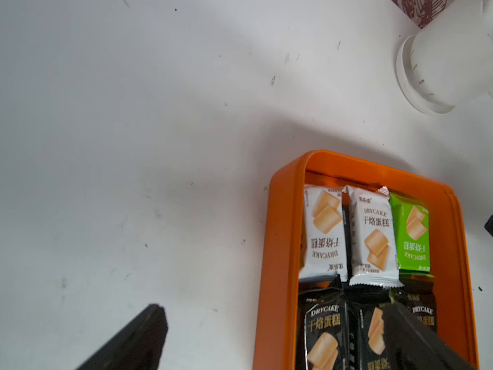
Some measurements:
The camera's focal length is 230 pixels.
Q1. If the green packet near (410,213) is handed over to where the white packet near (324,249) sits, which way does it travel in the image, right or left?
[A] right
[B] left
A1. B

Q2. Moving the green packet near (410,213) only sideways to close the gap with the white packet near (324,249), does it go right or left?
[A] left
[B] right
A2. A

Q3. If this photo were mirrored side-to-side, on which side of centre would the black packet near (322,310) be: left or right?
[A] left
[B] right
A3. A

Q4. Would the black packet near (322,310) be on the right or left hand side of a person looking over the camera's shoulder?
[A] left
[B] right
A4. B

